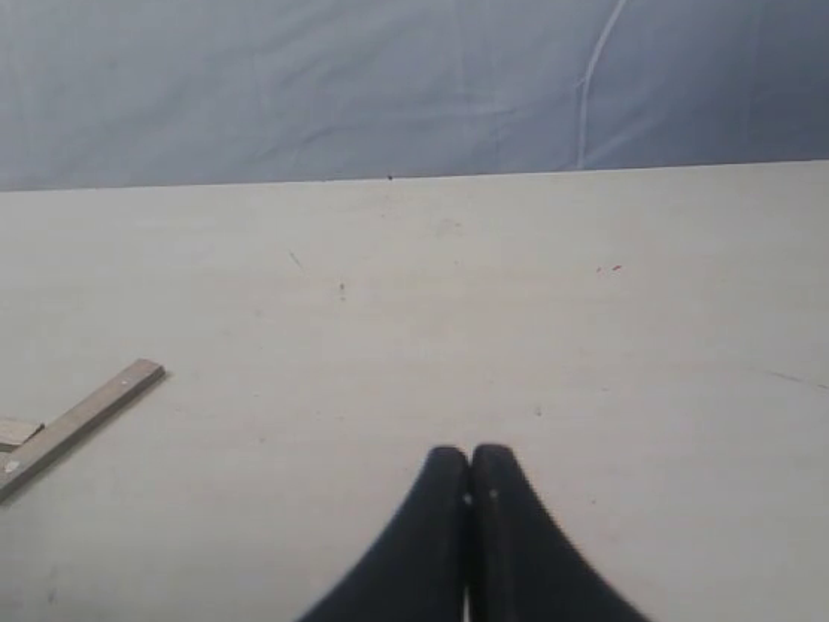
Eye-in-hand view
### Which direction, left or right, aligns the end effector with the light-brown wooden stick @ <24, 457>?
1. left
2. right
1

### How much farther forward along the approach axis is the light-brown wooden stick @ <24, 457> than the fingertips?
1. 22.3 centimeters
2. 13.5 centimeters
1

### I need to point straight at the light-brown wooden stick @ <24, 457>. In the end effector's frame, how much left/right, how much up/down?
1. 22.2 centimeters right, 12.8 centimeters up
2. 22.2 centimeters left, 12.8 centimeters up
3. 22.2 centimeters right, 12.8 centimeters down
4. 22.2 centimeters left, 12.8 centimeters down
4

